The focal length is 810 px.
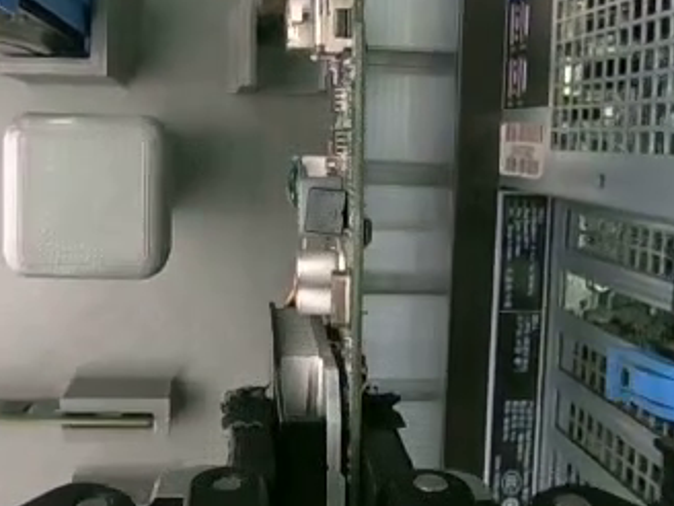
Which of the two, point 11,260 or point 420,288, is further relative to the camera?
point 420,288

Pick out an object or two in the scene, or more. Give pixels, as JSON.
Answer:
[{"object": "gpu", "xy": [325, 223]}]

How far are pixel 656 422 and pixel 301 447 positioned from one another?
0.279 feet

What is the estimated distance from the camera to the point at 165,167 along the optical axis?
13.9cm

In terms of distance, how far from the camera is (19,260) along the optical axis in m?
0.14

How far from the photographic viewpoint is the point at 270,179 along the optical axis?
27.8 cm

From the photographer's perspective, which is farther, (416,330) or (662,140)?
(416,330)

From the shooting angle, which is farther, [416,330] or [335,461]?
[416,330]

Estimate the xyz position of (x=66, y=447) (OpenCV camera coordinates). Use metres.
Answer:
(-0.094, 0.067, 0.280)

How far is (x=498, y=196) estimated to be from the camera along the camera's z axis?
27.9 cm

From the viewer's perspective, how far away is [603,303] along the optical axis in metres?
0.25

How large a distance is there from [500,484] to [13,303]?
0.590ft

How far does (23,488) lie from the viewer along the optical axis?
281 millimetres

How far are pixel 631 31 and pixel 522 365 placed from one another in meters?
0.13

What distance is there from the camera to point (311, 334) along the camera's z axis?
152 mm

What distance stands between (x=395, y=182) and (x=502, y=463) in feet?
0.34

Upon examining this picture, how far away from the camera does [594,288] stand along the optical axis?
9.83 inches

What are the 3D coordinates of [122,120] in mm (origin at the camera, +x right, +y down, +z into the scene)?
(-37, -23, 137)
